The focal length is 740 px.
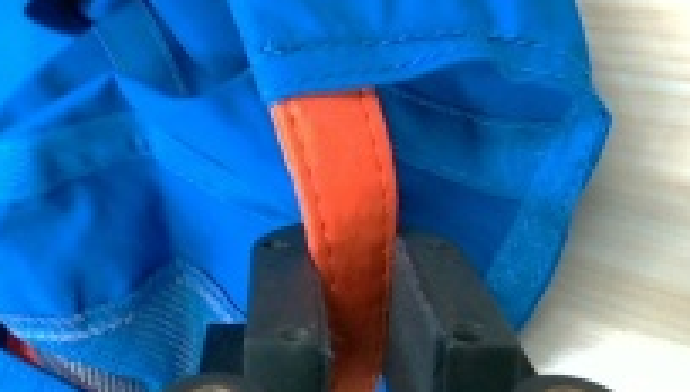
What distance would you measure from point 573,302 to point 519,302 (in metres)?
0.02

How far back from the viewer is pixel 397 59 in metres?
0.09

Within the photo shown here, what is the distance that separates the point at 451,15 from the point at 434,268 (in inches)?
1.20

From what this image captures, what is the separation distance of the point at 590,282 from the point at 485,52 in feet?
0.19

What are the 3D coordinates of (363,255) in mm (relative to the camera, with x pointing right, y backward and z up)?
(2, -96, -8)

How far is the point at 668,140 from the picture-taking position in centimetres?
12.5

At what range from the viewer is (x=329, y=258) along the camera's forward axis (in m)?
0.10

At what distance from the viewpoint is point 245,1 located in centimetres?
8.5

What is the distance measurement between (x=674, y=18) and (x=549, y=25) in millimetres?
43

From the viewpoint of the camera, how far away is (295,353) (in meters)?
0.07

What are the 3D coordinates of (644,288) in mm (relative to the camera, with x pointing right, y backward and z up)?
(49, -125, -16)

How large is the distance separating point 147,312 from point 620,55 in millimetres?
108

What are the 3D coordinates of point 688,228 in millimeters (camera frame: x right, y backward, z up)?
(55, -122, -5)

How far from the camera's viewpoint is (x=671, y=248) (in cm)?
12.3

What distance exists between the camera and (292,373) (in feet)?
0.24

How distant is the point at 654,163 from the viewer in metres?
0.13

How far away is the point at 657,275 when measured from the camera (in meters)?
0.12

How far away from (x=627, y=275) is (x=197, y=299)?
0.09m
